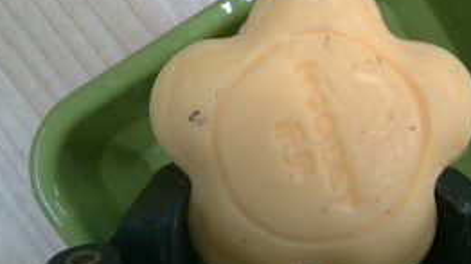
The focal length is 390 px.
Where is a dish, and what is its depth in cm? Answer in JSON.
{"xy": [448, 4], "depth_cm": 10.5}
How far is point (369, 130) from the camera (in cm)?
6.7
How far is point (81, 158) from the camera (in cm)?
9.8
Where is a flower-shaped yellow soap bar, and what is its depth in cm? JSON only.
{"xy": [315, 112], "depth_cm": 6.5}
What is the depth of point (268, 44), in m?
0.067
